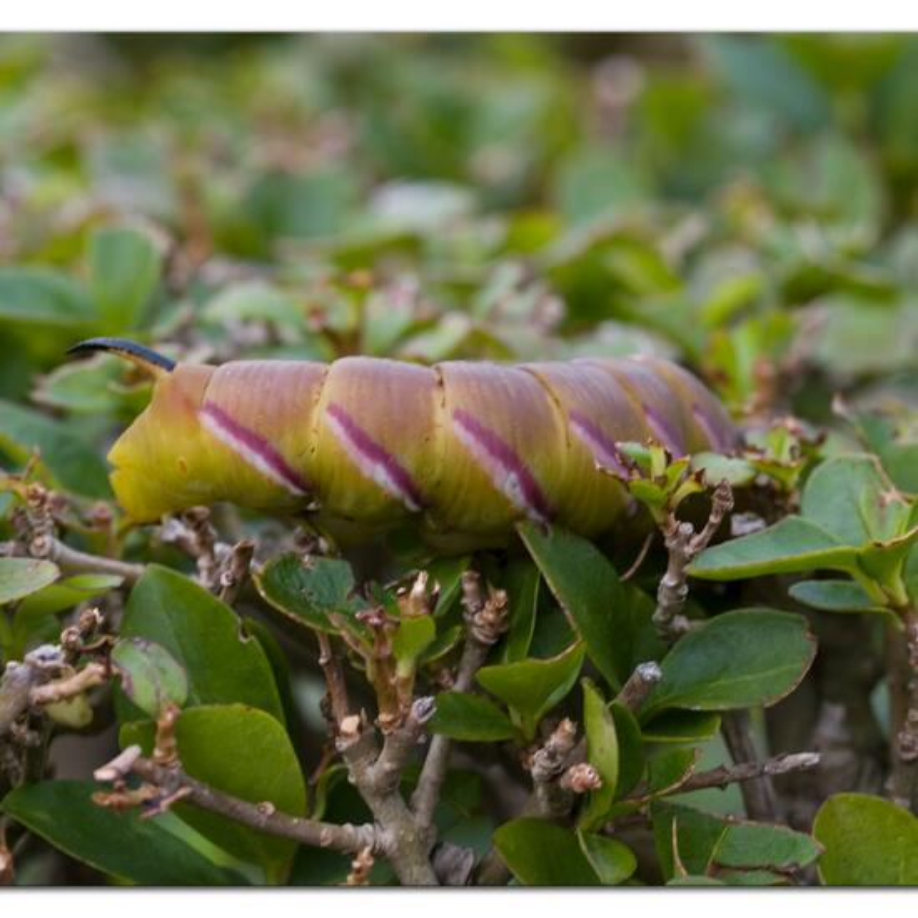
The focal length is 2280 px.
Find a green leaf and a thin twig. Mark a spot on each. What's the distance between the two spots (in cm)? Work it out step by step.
Green leaf: at (735, 663), depth ~ 23.2 cm
Thin twig: at (249, 810), depth ~ 21.8 cm
Difference in the image plane ~ 5.0 cm
Depth difference = 23.2 - 21.8 = 1.4 cm
Total distance = sqrt(difference in the image plane**2 + depth difference**2) = sqrt(5.0**2 + 1.4**2) = 5.2 cm
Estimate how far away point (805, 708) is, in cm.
26.1
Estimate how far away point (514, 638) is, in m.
0.231
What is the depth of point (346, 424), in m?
0.228
